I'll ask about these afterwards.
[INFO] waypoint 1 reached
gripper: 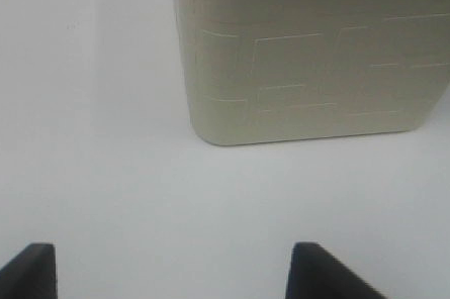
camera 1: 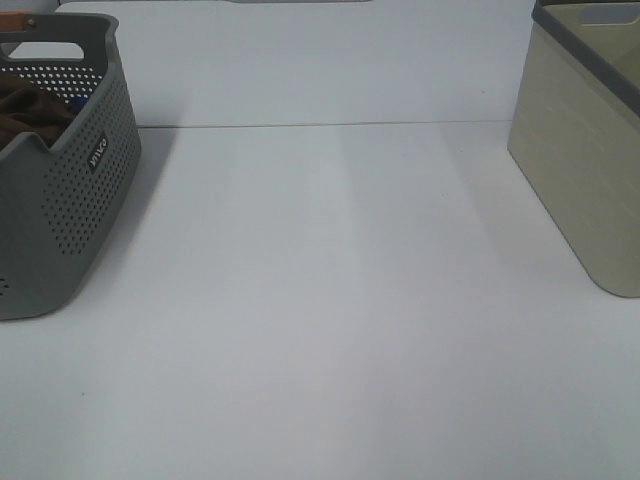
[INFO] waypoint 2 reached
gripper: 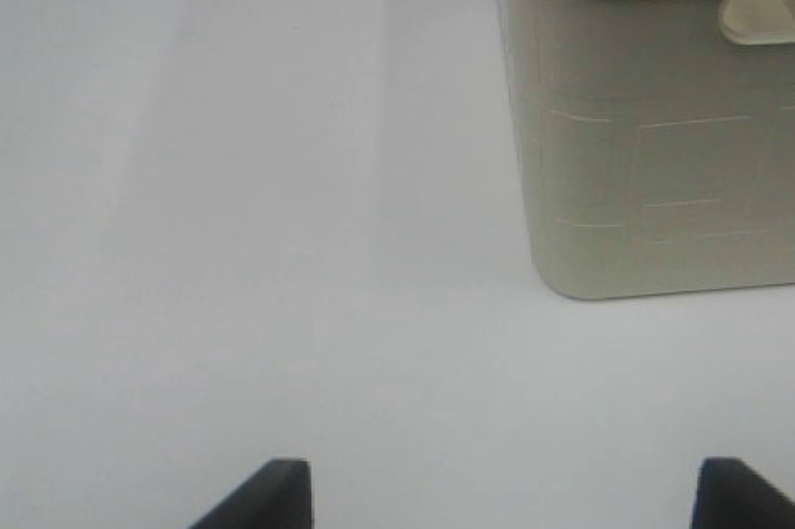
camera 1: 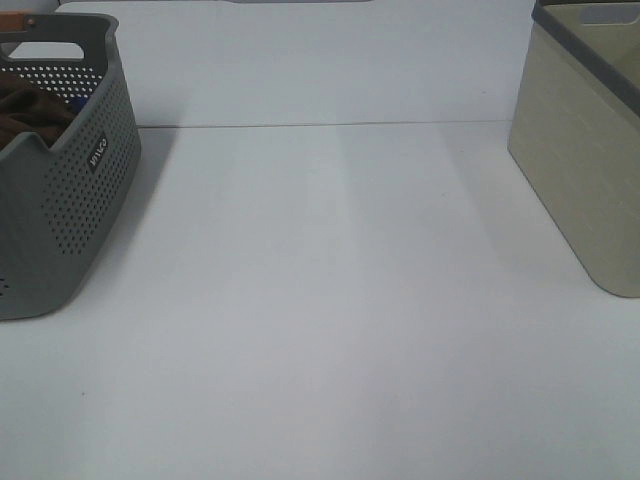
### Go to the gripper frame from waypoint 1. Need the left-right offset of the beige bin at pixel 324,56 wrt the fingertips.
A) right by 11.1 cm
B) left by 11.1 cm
A

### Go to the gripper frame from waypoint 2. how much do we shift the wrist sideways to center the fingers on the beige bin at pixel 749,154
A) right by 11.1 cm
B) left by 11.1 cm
A

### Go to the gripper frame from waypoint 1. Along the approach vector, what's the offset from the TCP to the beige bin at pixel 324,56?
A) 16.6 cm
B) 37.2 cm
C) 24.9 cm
C

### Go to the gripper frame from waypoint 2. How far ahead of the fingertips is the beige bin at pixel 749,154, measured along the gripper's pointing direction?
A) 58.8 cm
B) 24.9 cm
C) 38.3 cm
B

